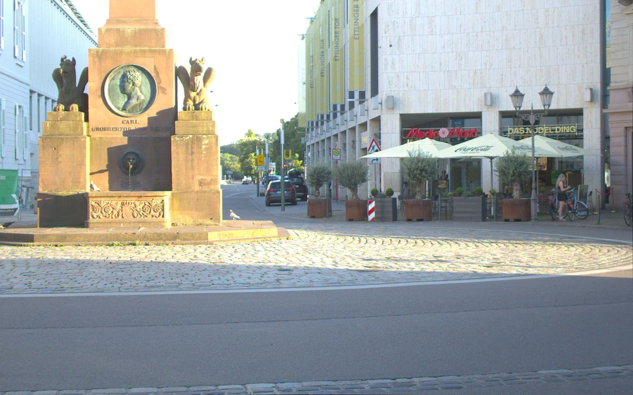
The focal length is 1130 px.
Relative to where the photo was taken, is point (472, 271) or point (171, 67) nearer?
point (472, 271)

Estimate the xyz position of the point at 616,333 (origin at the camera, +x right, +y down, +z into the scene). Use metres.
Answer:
(2.87, 1.32, 10.71)

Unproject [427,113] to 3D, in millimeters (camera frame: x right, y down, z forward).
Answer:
(4982, -3531, 49933)

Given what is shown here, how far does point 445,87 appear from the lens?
49227 millimetres

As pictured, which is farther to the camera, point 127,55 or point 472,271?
point 127,55

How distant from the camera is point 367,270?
16.8 meters

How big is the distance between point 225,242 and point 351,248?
7.72ft

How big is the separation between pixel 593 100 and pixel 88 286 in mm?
35265

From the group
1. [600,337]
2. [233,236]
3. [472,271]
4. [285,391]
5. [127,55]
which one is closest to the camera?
[285,391]

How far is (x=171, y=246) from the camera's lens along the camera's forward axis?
20.5 m

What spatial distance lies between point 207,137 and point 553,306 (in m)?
11.3

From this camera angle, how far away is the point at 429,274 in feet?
52.9

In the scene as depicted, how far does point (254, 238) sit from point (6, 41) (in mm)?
34048

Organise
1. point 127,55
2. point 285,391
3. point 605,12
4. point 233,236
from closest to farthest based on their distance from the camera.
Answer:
point 285,391, point 233,236, point 127,55, point 605,12

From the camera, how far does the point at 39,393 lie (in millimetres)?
7872

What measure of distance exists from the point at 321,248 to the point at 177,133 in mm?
4404

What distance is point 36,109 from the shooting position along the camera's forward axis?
5839 cm

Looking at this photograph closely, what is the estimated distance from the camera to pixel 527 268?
57.0 feet

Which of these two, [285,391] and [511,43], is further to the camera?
[511,43]

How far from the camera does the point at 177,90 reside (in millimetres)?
23125

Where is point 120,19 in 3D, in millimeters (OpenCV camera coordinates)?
(-4032, -3602, 23453)

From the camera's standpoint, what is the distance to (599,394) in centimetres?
784

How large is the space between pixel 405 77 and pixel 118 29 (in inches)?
1093
